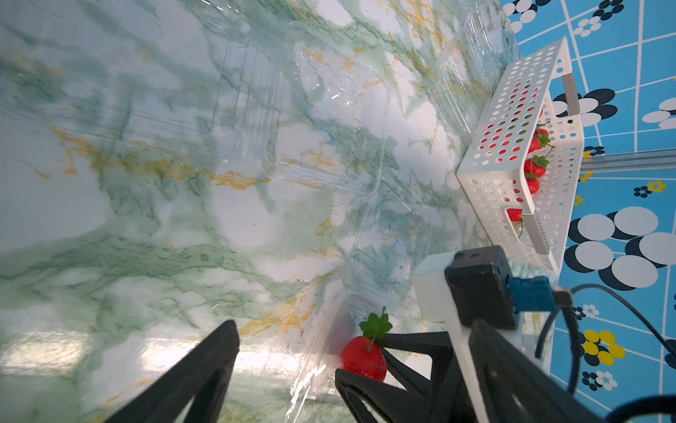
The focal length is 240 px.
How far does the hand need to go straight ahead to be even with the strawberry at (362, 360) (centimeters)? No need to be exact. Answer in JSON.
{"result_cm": 5}
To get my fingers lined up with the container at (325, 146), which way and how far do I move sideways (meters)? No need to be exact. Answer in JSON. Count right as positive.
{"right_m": -0.02}
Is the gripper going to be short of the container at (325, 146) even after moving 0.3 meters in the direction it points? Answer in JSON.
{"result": false}
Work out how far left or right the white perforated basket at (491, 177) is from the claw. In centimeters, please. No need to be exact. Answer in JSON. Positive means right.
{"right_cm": 18}
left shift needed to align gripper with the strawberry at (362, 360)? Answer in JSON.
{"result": false}
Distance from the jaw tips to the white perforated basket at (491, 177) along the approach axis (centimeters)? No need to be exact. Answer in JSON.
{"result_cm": 21}
